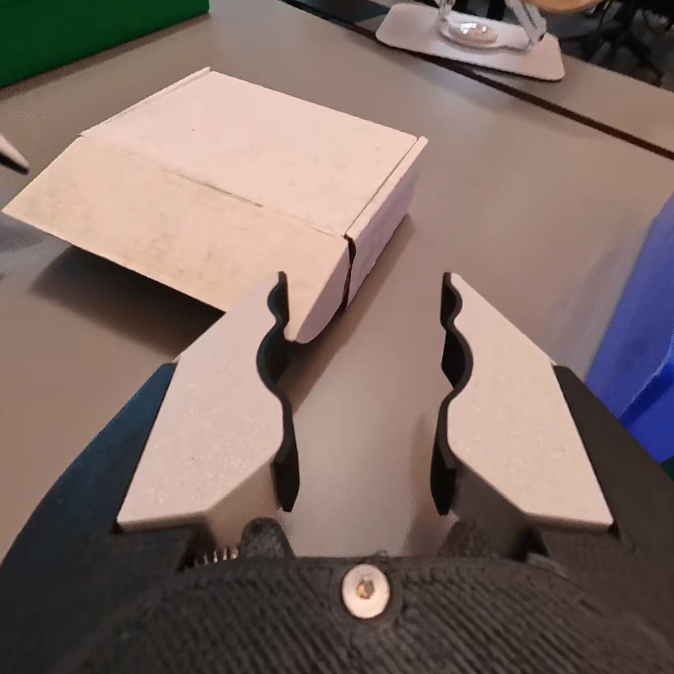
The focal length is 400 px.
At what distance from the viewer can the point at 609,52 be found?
2.255 meters

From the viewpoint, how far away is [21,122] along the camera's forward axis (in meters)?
0.302

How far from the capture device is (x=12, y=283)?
21.8 cm

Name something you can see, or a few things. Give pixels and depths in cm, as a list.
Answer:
- grey table (15, 427): 17.7 cm

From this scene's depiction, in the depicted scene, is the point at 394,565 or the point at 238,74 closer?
the point at 394,565

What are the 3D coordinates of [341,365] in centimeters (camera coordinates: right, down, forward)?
(0.4, 1.3, 20.2)

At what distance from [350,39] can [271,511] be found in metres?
0.528

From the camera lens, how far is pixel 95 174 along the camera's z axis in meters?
0.194

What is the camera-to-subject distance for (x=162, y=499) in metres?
0.068

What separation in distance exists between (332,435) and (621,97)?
19.91 inches

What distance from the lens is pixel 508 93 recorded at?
0.399 meters

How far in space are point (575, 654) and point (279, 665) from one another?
0.107 feet

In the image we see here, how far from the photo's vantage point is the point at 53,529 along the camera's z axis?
6.5 cm

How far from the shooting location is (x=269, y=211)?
181 mm

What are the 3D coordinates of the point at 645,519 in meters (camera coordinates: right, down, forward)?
(0.047, 0.028, 0.060)

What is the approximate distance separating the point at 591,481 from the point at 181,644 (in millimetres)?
63
